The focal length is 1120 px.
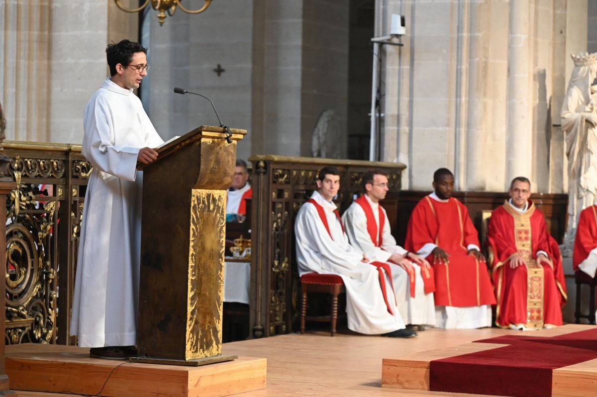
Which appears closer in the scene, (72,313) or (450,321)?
(72,313)

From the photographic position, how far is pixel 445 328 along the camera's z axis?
10039 mm

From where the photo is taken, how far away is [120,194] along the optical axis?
5.64 metres

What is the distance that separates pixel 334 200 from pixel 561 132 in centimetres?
297

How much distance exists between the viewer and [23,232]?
7.23 m

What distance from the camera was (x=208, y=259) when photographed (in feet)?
18.0

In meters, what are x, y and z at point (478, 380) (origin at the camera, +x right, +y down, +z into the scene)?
(1.00, 1.02, 6.23)

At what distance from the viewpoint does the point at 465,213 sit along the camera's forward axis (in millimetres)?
10438

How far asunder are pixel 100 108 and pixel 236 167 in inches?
244

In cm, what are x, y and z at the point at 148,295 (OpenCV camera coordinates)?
(-73, 48, 548)

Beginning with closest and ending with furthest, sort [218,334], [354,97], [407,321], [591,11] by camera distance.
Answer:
1. [218,334]
2. [407,321]
3. [591,11]
4. [354,97]

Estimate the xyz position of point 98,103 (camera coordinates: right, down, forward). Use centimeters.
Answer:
(-100, -48, 562)

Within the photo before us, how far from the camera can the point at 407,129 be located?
36.9 ft

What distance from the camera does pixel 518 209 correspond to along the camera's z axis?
10516 mm

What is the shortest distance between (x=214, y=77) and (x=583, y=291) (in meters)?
6.09

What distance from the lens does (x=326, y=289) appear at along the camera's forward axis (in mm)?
9289

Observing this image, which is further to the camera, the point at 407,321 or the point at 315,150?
the point at 315,150

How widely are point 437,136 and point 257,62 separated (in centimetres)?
426

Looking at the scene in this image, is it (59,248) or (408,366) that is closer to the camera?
(408,366)

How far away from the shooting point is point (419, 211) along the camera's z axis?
1040 cm

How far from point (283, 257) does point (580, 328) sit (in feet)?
8.42

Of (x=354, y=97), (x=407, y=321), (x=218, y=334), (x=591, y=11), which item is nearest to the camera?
(x=218, y=334)

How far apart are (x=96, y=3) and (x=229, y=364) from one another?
7.09 metres
